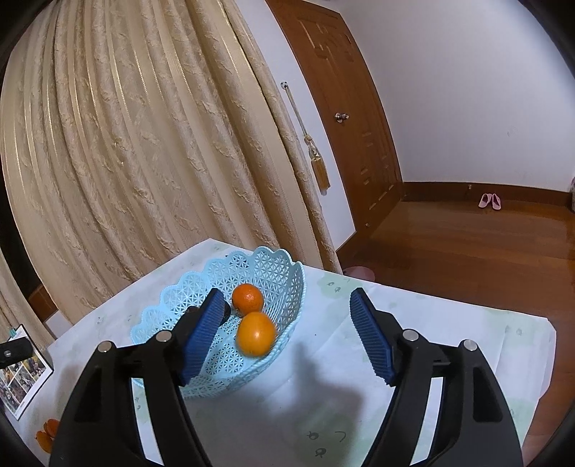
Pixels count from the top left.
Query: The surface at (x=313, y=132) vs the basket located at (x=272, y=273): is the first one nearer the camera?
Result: No.
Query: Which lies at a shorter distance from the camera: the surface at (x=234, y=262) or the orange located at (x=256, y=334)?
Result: The orange located at (x=256, y=334).
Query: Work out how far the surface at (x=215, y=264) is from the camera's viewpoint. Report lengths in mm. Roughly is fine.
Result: ~298 mm.
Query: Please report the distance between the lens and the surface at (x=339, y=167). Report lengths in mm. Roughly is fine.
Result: ~1378 mm.
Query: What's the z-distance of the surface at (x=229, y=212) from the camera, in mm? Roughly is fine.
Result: ~842 mm.
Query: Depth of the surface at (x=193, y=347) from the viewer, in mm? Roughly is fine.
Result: ~73 mm.
